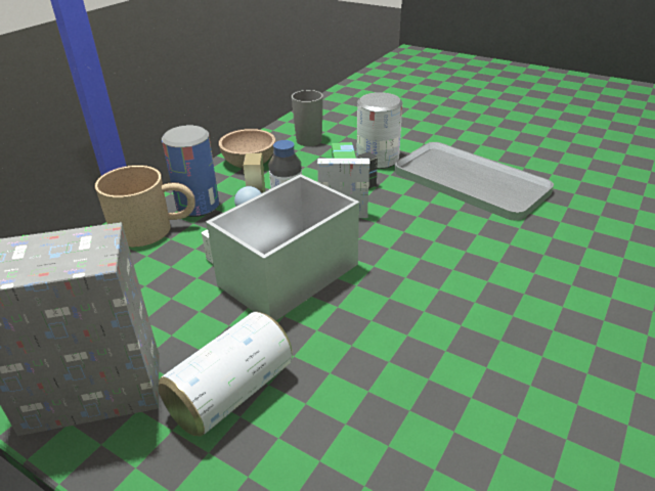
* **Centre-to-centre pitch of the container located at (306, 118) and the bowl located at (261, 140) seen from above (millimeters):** 130mm
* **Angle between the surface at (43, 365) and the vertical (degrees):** 0°
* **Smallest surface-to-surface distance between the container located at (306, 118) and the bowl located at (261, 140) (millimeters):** 56mm
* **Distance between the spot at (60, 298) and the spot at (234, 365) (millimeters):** 163mm
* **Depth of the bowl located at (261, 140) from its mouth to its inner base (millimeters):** 35mm
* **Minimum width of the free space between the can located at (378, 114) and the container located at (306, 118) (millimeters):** 83mm
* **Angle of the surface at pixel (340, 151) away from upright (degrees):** 90°
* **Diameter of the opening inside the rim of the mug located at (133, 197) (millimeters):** 82mm
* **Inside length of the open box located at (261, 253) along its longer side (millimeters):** 145mm
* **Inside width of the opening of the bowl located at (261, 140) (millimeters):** 88mm
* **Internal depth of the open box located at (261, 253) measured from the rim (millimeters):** 93mm
